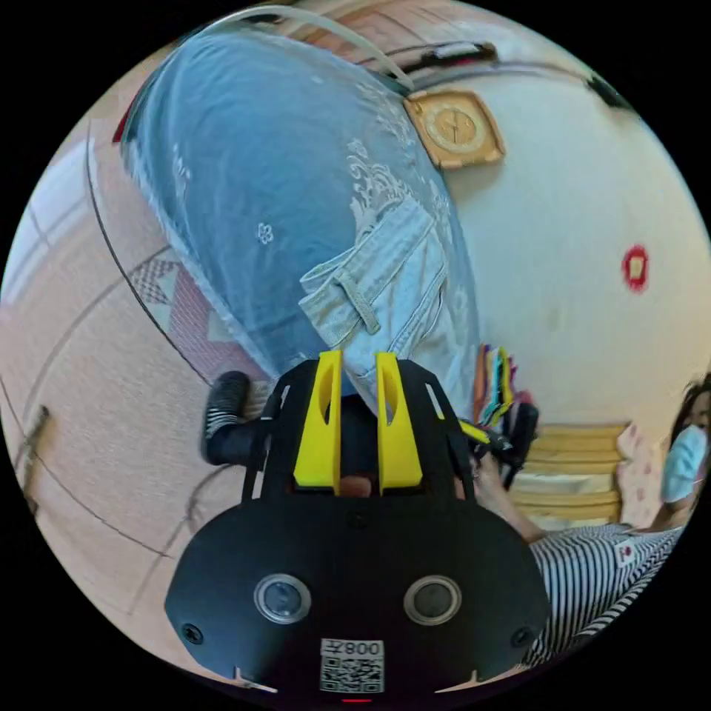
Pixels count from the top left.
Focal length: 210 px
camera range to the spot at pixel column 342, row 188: 30.3 centimeters
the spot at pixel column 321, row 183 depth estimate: 26.5 centimeters
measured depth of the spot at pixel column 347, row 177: 31.1 centimeters
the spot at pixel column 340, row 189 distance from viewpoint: 29.9 centimeters
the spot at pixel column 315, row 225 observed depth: 27.7 centimeters
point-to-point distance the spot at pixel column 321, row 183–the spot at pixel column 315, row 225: 8.5 centimeters
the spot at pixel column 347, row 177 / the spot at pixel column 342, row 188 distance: 4.4 centimeters
